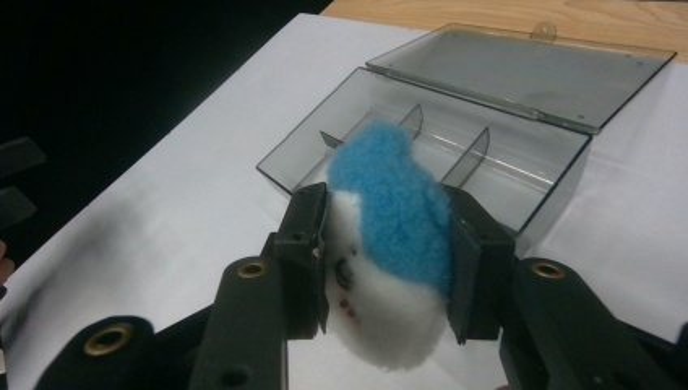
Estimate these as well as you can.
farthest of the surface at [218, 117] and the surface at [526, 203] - The surface at [218, 117].
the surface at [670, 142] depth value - 21cm.
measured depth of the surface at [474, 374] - 18cm.
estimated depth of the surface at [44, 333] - 32cm.
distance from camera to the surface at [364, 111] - 32cm.
